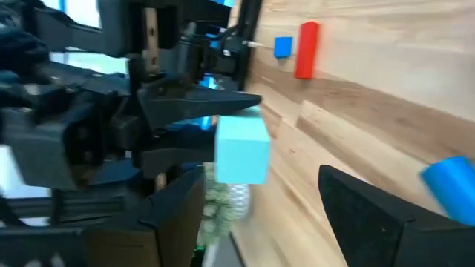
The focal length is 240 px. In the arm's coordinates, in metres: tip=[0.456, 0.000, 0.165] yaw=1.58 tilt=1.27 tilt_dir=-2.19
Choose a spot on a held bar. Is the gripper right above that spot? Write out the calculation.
Held bar: pixel (241, 148)
Going straight down, the gripper lands at: (456, 180)
Error right in the image ≈ -0.030 m
Error up in the image ≈ 0.017 m
Image right, in the arm's axes = (cos(yaw), sin(yaw)) = (cos(1.58), sin(1.58)) = (-0.009, 1.000)
Image up, in the arm's axes = (-sin(yaw), cos(yaw)) = (-1.000, -0.009)
Move = error right × image right + error up × image up = -0.030 × (-0.009, 1.000) + 0.017 × (-1.000, -0.009) = (-0.017, -0.030) m
Target = tip + move = (0.456, 0.000) + (-0.017, -0.030) = (0.439, -0.030) m
Length of the move = √((-0.017)² + (-0.030)²) = 0.034 m
Lined up (within 0.02 m)? 0.034 ≥ 0.02, so no
